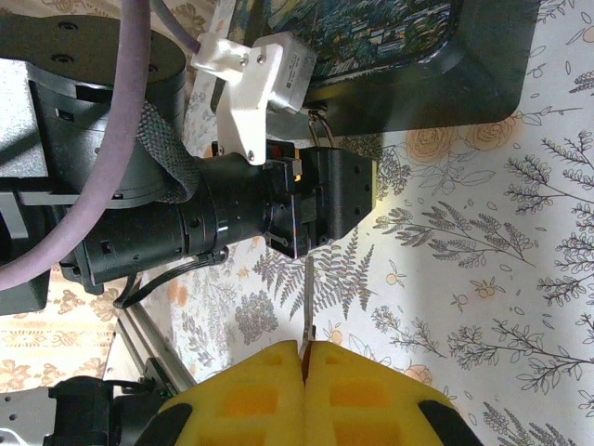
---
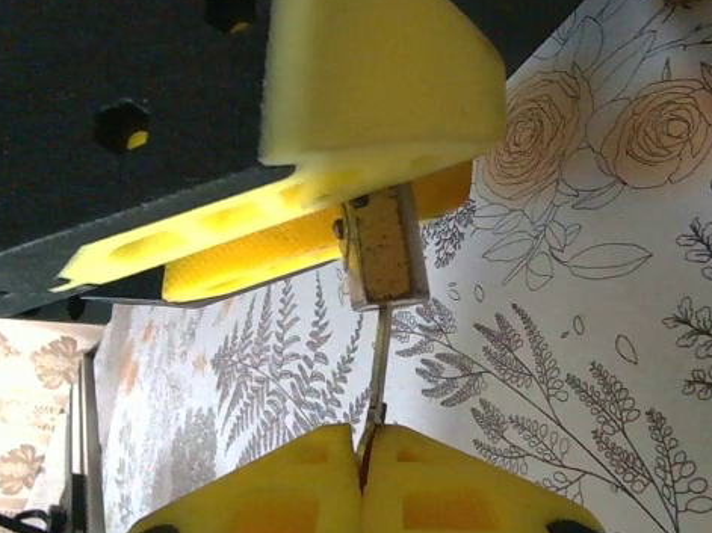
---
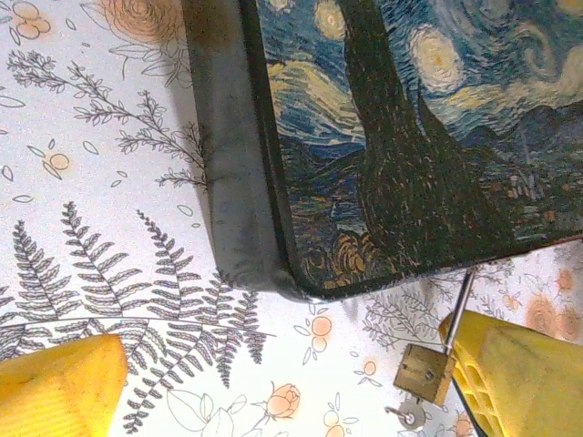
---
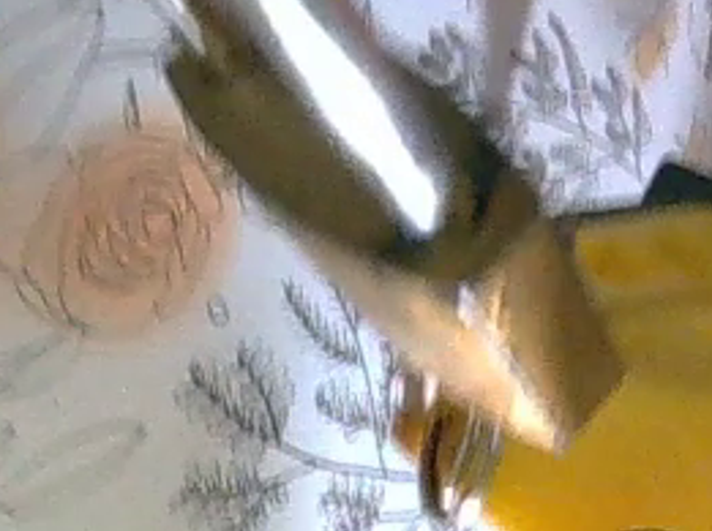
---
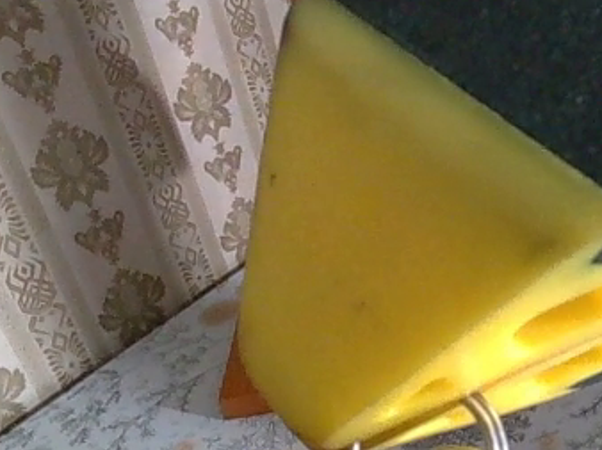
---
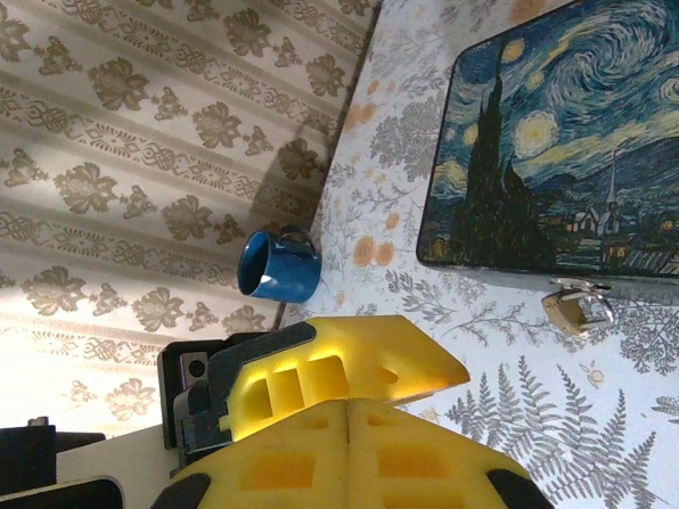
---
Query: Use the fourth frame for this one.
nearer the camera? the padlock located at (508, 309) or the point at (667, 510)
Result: Going with the padlock located at (508, 309).
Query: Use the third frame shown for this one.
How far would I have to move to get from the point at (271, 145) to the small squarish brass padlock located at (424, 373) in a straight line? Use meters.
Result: About 0.157 m, straight-line.
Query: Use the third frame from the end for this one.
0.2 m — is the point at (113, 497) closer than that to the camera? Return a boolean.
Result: true
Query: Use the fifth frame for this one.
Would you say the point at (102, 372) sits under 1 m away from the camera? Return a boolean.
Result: true
